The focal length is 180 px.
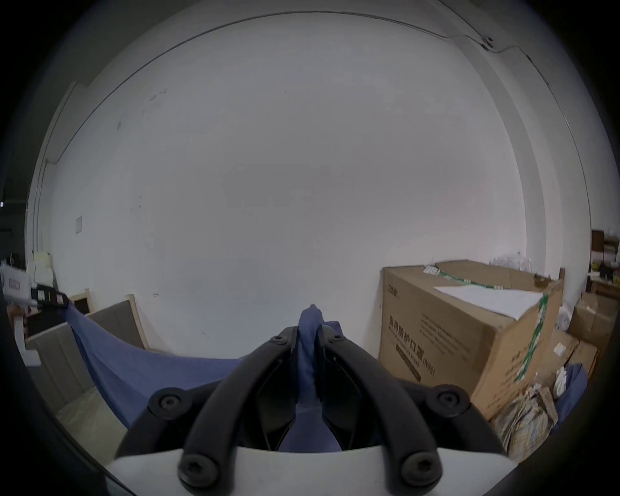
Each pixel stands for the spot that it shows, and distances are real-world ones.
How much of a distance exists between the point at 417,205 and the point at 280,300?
31.06 inches

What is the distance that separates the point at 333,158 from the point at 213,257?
2.388ft

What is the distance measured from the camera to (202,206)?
791 millimetres

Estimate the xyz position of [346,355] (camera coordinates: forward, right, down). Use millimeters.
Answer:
(72, 16, 47)

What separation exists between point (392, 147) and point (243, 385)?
98.1 cm

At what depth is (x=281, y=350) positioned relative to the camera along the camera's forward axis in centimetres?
7.8

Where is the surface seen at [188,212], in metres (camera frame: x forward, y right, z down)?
(0.794, -0.622, -0.185)

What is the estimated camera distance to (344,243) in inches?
31.32

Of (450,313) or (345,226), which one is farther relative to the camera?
(345,226)

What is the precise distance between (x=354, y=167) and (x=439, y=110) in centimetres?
74.4

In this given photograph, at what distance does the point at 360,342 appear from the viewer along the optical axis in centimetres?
83.1

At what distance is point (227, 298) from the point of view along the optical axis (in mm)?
821

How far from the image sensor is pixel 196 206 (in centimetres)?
79.1

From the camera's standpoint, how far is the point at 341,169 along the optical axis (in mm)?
768

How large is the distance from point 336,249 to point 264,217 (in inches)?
13.78

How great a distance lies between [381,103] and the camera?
2.394 ft

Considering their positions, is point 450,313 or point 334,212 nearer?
point 450,313

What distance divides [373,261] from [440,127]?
35.07 inches

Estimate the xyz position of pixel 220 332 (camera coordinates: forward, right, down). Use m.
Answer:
(0.835, -0.473, 0.444)

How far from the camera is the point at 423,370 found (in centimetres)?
38.7
